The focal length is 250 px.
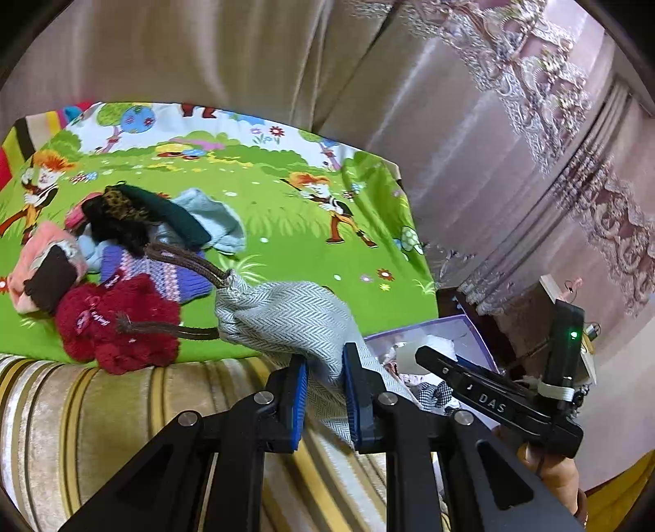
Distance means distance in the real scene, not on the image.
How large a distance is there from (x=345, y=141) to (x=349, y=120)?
0.08 meters

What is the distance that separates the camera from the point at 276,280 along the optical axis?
319 millimetres

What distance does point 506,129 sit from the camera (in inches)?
22.75

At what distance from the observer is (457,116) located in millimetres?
560

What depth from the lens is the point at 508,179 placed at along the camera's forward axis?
2.508 feet

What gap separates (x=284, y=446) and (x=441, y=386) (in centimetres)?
19.5

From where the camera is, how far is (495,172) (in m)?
0.73

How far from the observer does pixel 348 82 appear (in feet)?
1.69

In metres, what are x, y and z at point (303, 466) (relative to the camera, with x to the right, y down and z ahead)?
(-0.012, 0.115, 0.127)

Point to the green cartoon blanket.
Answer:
(287, 213)

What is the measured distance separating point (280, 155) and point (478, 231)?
949 mm

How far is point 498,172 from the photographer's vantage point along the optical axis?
734mm

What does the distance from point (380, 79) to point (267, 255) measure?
0.57 metres

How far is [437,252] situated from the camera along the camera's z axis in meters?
1.06

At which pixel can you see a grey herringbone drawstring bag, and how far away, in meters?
(287, 315), 0.103 meters

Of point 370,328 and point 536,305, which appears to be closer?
point 370,328

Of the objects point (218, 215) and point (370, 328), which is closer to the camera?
point (218, 215)

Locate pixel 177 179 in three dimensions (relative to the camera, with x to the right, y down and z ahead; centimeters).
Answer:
(-25.8, -18.4, 36.7)

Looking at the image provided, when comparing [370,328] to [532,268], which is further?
[532,268]
